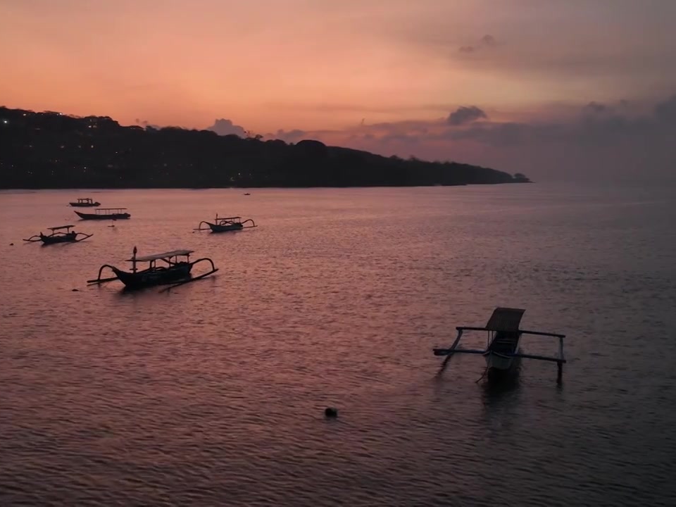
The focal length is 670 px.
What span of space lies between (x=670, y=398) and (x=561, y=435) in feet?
19.9

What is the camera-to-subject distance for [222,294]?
4446 cm

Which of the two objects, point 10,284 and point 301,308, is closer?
point 301,308

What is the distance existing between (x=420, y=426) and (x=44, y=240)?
6274cm

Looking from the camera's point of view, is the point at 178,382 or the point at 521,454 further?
the point at 178,382

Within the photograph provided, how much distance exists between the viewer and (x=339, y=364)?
2792 centimetres

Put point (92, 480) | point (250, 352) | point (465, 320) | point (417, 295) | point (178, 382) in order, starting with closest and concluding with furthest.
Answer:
point (92, 480)
point (178, 382)
point (250, 352)
point (465, 320)
point (417, 295)

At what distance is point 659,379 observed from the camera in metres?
26.6

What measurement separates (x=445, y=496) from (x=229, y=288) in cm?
3174

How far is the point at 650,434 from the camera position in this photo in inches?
831

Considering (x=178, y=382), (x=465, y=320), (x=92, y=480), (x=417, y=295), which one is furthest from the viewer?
(x=417, y=295)

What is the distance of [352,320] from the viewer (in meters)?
36.5

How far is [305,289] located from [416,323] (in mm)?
12307

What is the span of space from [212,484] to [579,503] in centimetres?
925

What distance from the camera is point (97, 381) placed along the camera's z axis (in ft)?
82.6

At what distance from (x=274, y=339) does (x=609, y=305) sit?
2166 centimetres

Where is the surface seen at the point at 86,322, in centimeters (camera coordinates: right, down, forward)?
(-1338, 369, 3517)

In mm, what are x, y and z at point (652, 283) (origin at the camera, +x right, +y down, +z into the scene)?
(23015, 2199, 49877)

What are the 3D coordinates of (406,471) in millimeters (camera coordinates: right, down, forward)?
(1851, 5899, 18195)

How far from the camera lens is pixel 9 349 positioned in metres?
29.5

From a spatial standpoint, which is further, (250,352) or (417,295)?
(417,295)

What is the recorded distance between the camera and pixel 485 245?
78.3m

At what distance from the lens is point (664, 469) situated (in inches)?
738
